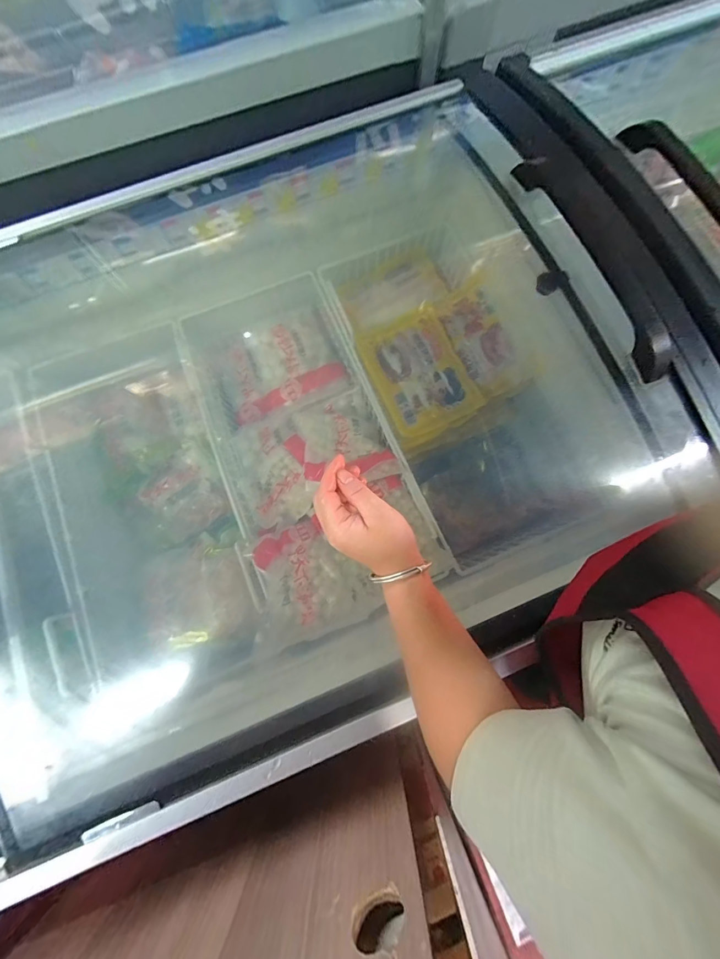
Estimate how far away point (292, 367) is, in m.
0.69
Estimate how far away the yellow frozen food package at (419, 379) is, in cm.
61.3
